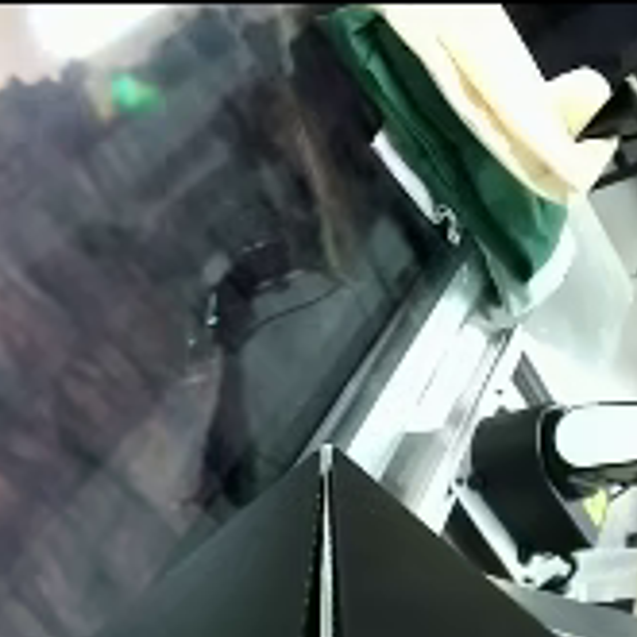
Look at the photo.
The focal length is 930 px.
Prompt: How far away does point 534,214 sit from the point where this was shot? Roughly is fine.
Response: Its depth is about 940 mm.

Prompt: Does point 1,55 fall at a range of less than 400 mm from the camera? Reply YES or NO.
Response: NO

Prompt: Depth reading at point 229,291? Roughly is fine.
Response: Maybe 696 mm.

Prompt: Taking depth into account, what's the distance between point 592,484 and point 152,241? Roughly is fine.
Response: Estimated: 432 mm.

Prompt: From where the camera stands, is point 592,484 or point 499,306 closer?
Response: Point 592,484, by the look of it.

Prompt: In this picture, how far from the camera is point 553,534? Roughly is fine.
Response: 821 mm.

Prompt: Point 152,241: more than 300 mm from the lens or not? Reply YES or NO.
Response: YES

